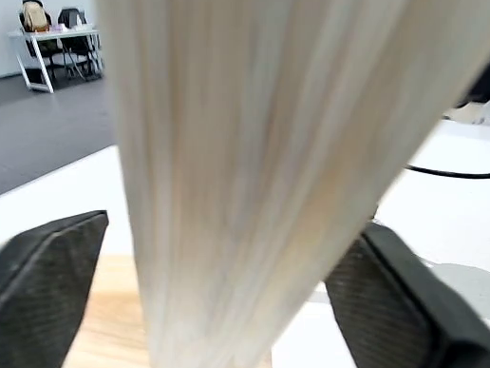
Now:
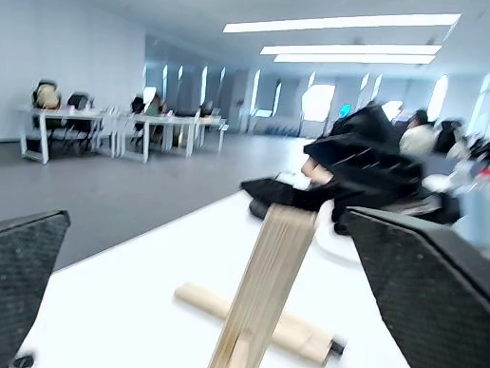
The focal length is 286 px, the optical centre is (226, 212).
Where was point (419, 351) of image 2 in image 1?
on the gripper
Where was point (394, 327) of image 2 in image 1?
on the gripper
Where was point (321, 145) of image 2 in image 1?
moved
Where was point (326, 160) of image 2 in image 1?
moved
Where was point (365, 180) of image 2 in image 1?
moved
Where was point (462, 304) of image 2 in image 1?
on the gripper
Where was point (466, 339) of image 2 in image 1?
on the gripper
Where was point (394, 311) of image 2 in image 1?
on the gripper
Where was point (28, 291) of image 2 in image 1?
on the gripper
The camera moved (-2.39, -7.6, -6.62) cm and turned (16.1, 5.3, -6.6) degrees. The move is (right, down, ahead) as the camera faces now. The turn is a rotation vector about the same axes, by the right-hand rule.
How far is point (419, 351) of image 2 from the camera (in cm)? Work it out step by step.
Same point in image 1: it moves with the camera, so can't triangulate
Estimated depth ≈ 6.4 cm
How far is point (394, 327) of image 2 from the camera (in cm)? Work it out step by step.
Same point in image 1: it moves with the camera, so can't triangulate
Estimated depth ≈ 7.3 cm
